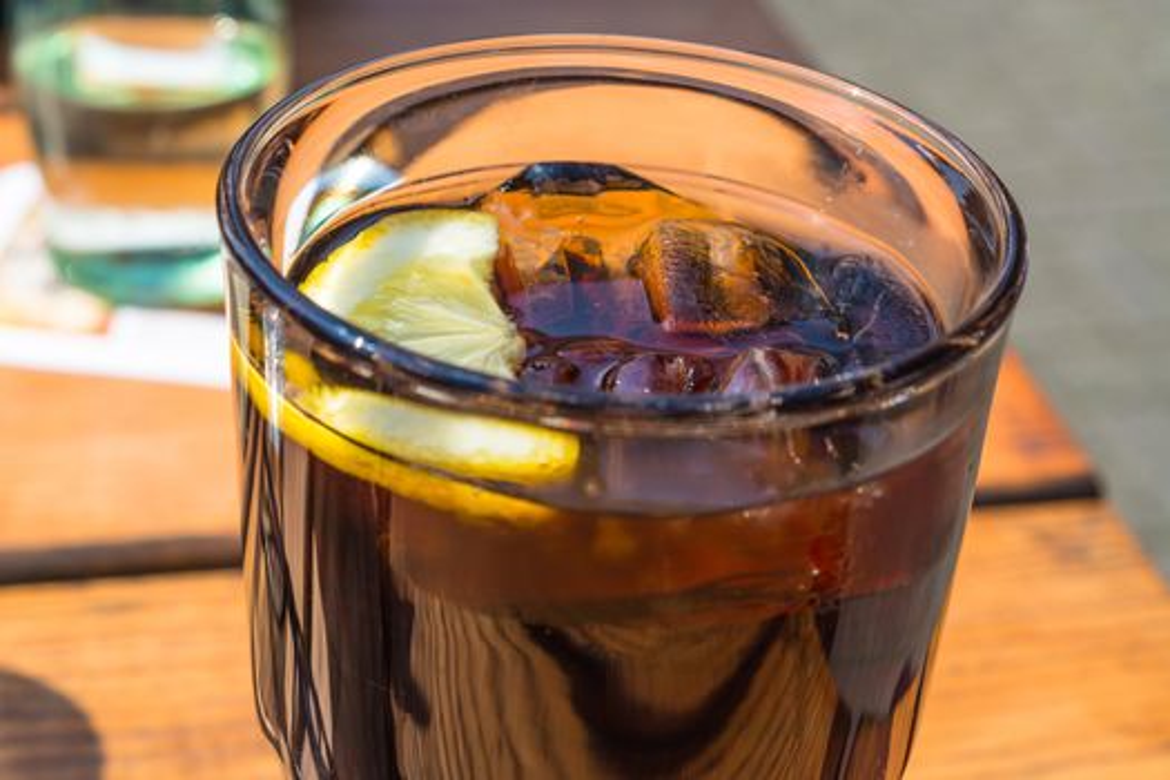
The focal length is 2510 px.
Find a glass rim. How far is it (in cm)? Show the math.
Position in the image: (605, 402)
Edges: (217, 201), (1012, 301)
Size in pixels = sqrt((1012 - 217)**2 + (301 - 201)**2) = 801 px
Real size ~ 8.3 cm
Distance = focal length * real size / size in pixels = 2510 * 8.3 / 801 = 26.0 cm
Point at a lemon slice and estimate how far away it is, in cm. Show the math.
Position in the image: (397, 429)
Edges: (237, 379), (567, 473)
Size in pixels = sqrt((567 - 237)**2 + (473 - 379)**2) = 343 px
Real size ~ 3.5 cm
Distance = focal length * real size / size in pixels = 2510 * 3.5 / 343 = 25.6 cm
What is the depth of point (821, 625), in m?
0.273
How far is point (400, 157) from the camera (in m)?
0.318
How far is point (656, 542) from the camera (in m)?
0.259
